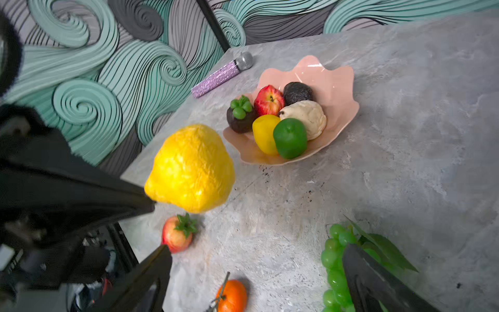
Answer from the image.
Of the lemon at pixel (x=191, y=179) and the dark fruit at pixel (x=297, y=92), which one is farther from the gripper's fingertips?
The dark fruit.
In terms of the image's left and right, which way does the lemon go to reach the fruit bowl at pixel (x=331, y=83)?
Right.
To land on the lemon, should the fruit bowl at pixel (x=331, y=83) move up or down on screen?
Down.
